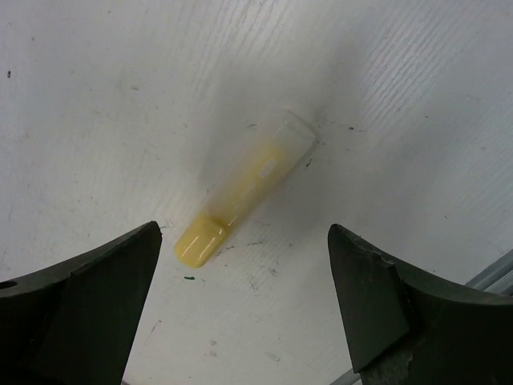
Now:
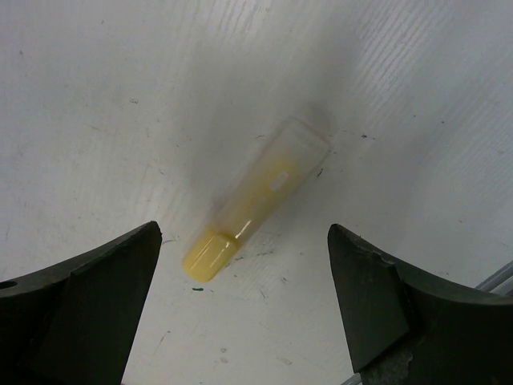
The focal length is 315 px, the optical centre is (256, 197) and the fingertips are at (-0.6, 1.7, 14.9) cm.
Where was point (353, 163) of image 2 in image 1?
[340, 154]
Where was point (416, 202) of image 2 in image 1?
[402, 196]
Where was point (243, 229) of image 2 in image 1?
[234, 217]
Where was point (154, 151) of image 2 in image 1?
[152, 137]
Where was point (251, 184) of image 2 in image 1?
[242, 171]
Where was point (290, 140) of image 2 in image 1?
[278, 128]
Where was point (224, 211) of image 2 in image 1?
[216, 198]
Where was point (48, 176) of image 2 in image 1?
[51, 159]
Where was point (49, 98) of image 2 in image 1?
[56, 82]
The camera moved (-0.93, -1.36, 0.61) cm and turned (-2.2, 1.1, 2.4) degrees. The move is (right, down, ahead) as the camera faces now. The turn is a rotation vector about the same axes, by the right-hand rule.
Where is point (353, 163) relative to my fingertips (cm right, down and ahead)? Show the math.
Match in image 1: (340, 154)
Lens distortion: small
With the camera's turn undone = (340, 154) rotated by (2.2, -1.1, -2.4) degrees = (332, 138)
Shift in y = 138 − 163 = -25 px
Pixels from centre = 138 − 197 = -59 px
Depth = (focal length × move down − pixels from centre × move ahead) / shift = (315 × (-1.36) − (-59) × 0.61) / (-25) = (-428.4 − (-35.99)) / (-25) = -392.41 / (-25) = 15.7 cm
Right of the camera = (x − centre x) × depth / focal length = (353 − 256) × 15.7 / 315 = 4.8 cm
Down from the camera = (y − centre y) × depth / focal length = (163 − 197) × 15.7 / 315 = -1.7 cm
From the fingertips = (right, down, depth) − fingertips = (4.8, -1.7, 15.7) − (-0.6, 1.7, 14.9) = (5.4, -3.4, 0.8) cm
If I closed now, would that point be between the fingertips? no
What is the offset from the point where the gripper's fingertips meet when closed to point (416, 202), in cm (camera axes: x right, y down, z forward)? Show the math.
Match in image 1: (402, 196)
Lens distortion: small
With the camera's turn undone = (402, 196) rotated by (2.2, -1.1, -2.4) degrees = (394, 178)
Shift in y = 178 − 202 = -24 px
Pixels from centre = 178 − 197 = -19 px
Depth = (focal length × move down − pixels from centre × move ahead) / shift = (315 × (-1.36) − (-19) × 0.61) / (-24) = (-428.4 − (-11.59)) / (-24) = -416.81 / (-24) = 17.4 cm
Right of the camera = (x − centre x) × depth / focal length = (416 − 256) × 17.4 / 315 = 8.8 cm
Down from the camera = (y − centre y) × depth / focal length = (202 − 197) × 17.4 / 315 = 0.3 cm
From the fingertips = (right, down, depth) − fingertips = (8.8, 0.3, 17.4) − (-0.6, 1.7, 14.9) = (9.4, -1.4, 2.5) cm
If I closed now, would that point be between the fingertips? no
